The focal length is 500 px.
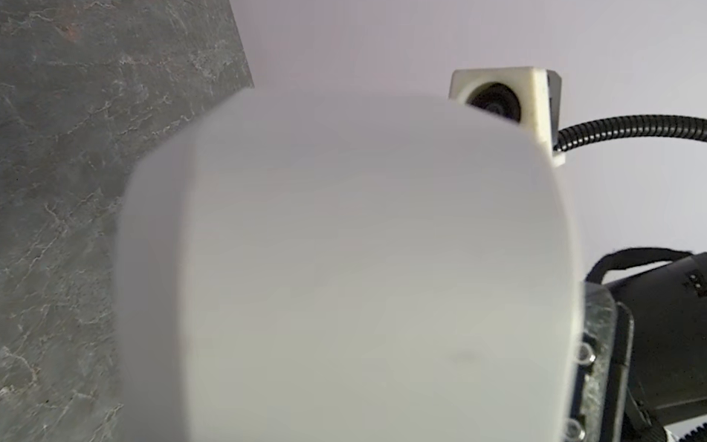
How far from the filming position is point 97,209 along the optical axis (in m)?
0.34

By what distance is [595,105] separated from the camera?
0.64 m

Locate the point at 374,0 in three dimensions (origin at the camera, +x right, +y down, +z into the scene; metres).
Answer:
(0.026, -0.273, 0.656)

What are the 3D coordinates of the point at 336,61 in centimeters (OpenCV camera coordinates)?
(-2.5, -20.1, 66.6)

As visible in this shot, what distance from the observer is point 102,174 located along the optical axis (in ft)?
1.17

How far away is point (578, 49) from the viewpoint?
0.63 metres

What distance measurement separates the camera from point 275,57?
2.186 feet

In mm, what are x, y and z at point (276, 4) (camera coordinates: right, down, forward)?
(-106, -274, 660)

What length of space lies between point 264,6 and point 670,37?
502mm

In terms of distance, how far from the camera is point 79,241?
0.32 meters

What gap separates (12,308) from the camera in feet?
0.88

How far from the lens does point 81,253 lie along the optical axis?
0.32 metres

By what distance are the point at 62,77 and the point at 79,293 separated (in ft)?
0.47

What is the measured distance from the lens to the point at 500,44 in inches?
25.43

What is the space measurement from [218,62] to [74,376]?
1.224ft

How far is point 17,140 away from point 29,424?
0.16 meters
